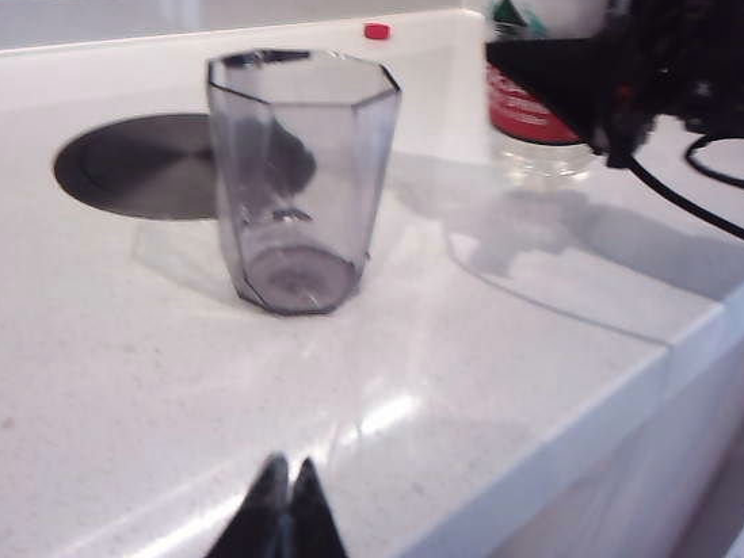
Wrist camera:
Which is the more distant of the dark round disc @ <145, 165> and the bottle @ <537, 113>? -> the dark round disc
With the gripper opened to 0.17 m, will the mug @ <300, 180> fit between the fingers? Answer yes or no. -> yes
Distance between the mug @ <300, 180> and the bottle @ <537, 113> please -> roughly 16.4 cm
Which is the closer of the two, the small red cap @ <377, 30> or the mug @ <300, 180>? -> the mug
